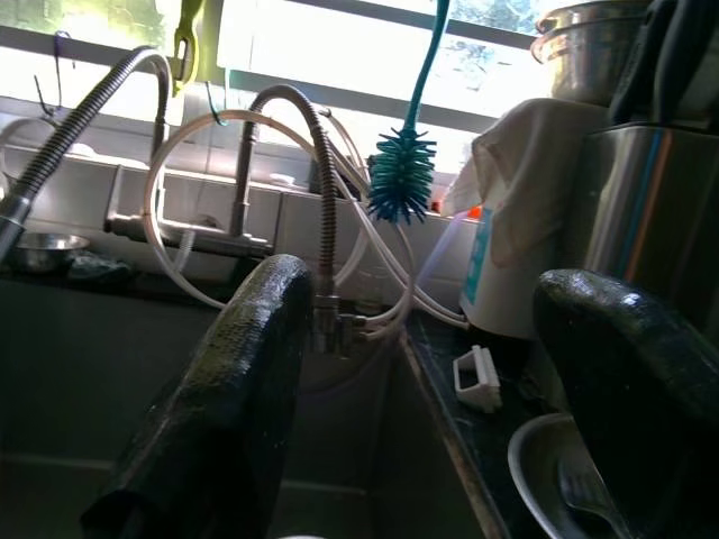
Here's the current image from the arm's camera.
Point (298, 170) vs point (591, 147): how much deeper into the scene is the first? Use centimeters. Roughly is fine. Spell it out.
twenty centimetres
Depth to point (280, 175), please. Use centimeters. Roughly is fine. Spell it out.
fifty-four centimetres
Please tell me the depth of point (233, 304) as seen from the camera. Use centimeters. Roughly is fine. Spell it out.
seven centimetres
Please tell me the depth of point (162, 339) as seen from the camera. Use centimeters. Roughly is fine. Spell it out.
forty-eight centimetres
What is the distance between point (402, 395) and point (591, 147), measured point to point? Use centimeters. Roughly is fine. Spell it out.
twenty-six centimetres
